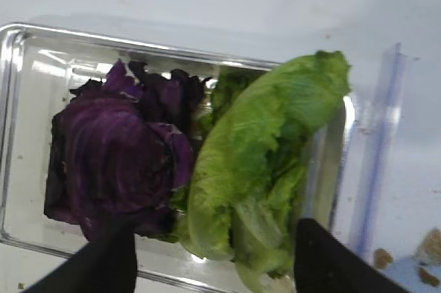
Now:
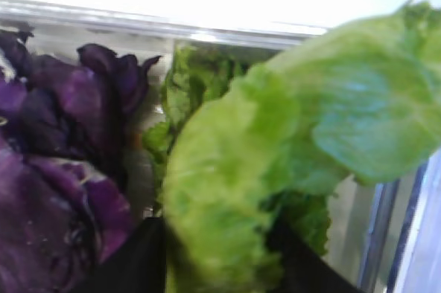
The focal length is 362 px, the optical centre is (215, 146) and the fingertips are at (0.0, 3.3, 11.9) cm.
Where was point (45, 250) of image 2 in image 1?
[148, 169]
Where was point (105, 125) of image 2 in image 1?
[181, 111]
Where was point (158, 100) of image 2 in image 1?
[207, 100]
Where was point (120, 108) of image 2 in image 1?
[188, 103]
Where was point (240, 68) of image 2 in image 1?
[250, 81]
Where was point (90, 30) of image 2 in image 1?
[176, 62]
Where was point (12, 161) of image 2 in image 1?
[137, 121]
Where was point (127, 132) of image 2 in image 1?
[190, 118]
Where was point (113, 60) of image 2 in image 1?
[187, 78]
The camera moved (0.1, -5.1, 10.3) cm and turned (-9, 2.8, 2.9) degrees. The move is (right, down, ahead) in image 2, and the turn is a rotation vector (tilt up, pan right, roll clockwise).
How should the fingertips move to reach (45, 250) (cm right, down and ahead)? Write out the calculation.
Match in image 1: (148, 169)
Lens distortion: small
With the camera's turn undone = (148, 169) rotated by (9, -2.8, -2.9) degrees = (129, 116)
Parallax in y = 116 - 250 = -134 px
Pixels from centre = 116 - 146 = -30 px
Depth = (focal length × move down - pixels from centre × move ahead) / parallax = (362 × (-5.1) - (-30) × 10.3) / (-134) = (-1846.2 - (-309)) / (-134) = -1537.2 / (-134) = 11.5 cm
Right of the camera = (x - centre x) × depth / focal length = (45 - 215) × 11.5 / 362 = -5.4 cm
Down from the camera = (y - centre y) × depth / focal length = (250 - 146) × 11.5 / 362 = 3.3 cm
Offset = (right, down, depth) - fingertips = (-5.4, 3.3, 11.5) - (0.0, 3.3, 11.9) = (-5.4, 0.0, -0.4) cm
Between the fingers? no
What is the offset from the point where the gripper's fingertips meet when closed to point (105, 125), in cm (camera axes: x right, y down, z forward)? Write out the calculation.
Match in image 1: (181, 111)
Lens distortion: small
With the camera's turn undone = (181, 111) rotated by (9, -2.8, -2.9) degrees = (159, 54)
Parallax in y = 54 - 125 = -71 px
Pixels from centre = 54 - 146 = -92 px
Depth = (focal length × move down - pixels from centre × move ahead) / parallax = (362 × (-5.1) - (-92) × 10.3) / (-71) = (-1846.2 - (-947.6)) / (-71) = -898.6 / (-71) = 12.7 cm
Right of the camera = (x - centre x) × depth / focal length = (105 - 215) × 12.7 / 362 = -3.9 cm
Down from the camera = (y - centre y) × depth / focal length = (125 - 146) × 12.7 / 362 = -0.7 cm
Offset = (right, down, depth) - fingertips = (-3.9, -0.7, 12.7) - (0.0, 3.3, 11.9) = (-3.9, -4.0, 0.8) cm
Between the fingers? no
